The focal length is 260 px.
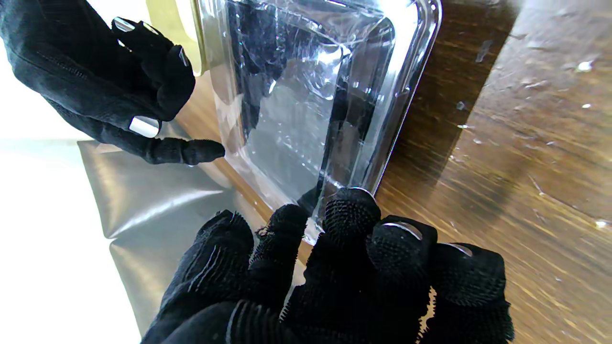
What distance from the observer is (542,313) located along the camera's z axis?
122 mm

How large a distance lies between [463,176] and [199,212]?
1.287 ft

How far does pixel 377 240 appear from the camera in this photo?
96mm

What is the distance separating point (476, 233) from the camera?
0.13 m

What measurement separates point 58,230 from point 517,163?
54.7cm

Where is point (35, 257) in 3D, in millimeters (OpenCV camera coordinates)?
(-371, 104, 360)

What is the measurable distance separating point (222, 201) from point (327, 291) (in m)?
0.37

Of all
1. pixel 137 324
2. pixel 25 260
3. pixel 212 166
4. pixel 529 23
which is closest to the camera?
pixel 529 23

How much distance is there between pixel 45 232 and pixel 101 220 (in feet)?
0.25

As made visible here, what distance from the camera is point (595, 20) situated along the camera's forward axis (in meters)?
0.08

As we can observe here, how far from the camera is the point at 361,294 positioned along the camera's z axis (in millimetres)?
102

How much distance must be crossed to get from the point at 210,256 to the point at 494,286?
0.10 meters

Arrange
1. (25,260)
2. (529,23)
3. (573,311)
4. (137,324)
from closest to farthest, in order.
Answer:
(529,23)
(573,311)
(137,324)
(25,260)

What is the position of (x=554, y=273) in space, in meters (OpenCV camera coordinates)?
(0.111, 0.039, 0.112)

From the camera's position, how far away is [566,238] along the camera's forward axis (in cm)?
10.3

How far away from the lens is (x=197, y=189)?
18.22 inches

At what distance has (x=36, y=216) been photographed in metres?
0.41

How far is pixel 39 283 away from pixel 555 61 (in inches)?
20.58

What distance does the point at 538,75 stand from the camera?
91 mm

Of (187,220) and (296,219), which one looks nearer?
(296,219)

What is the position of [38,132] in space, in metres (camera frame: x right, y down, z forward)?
(-0.605, -0.118, 0.596)

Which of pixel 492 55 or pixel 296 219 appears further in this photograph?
pixel 296 219
